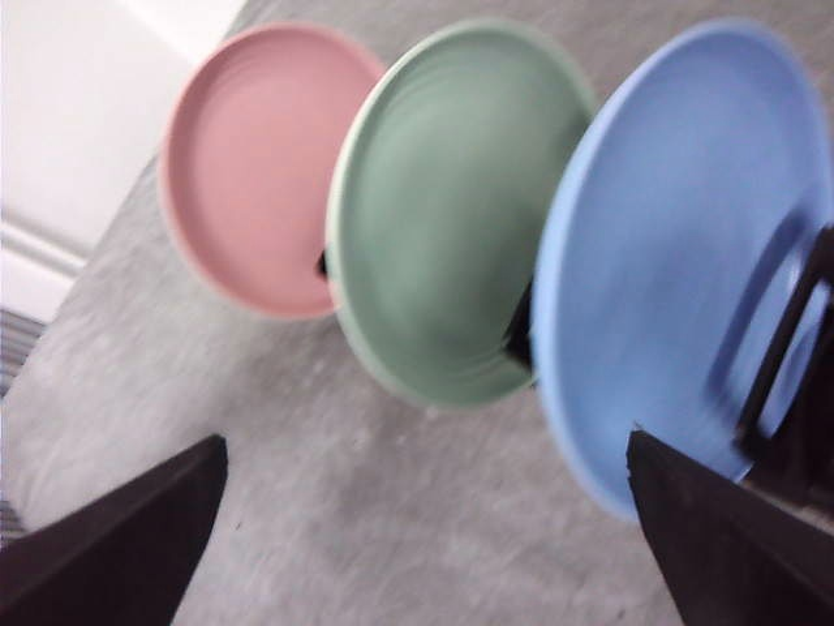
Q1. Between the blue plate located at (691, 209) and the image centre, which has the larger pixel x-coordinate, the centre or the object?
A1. the object

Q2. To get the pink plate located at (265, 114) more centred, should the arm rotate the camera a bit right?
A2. no

